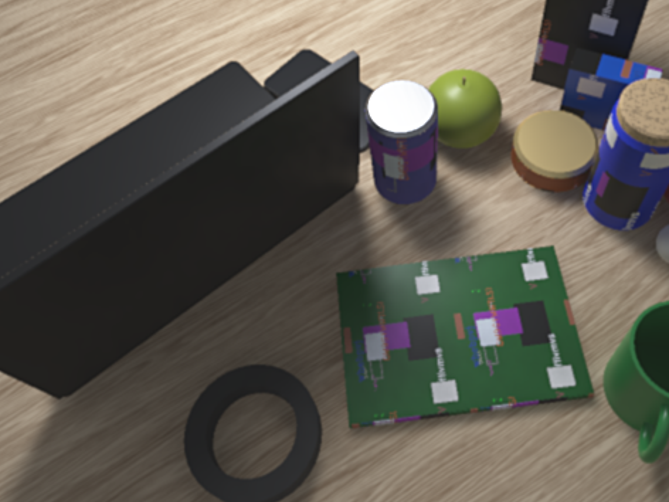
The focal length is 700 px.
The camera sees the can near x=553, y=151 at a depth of 68 cm.
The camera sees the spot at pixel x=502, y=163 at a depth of 72 cm.
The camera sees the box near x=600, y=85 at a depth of 67 cm.
